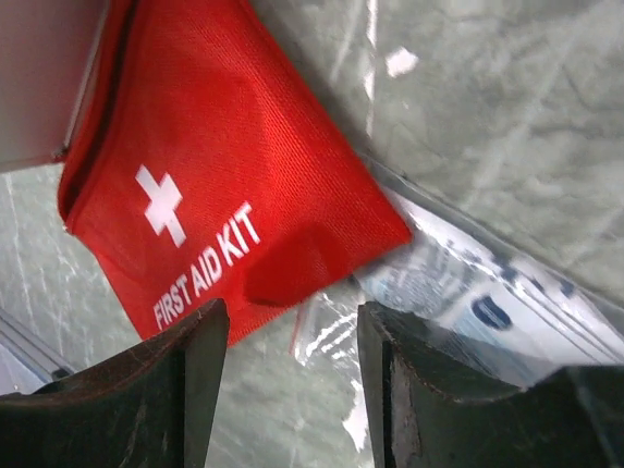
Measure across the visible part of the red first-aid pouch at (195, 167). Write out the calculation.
Real size: about 12.0 cm
Edge pixels: (103, 32), (290, 305)
Size in the image = sqrt((290 - 103)^2 + (305 - 32)^2) = 331 px
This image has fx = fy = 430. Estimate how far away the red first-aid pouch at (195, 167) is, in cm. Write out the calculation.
Depth = focal length * real size / size in the image = 430 * 12.0 / 331 = 15.6 cm
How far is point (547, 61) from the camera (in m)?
0.094
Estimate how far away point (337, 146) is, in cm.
11.9
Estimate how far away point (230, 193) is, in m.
0.145
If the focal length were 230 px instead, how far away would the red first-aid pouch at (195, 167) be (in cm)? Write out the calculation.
Depth = focal length * real size / size in the image = 230 * 12.0 / 331 = 8.3 cm
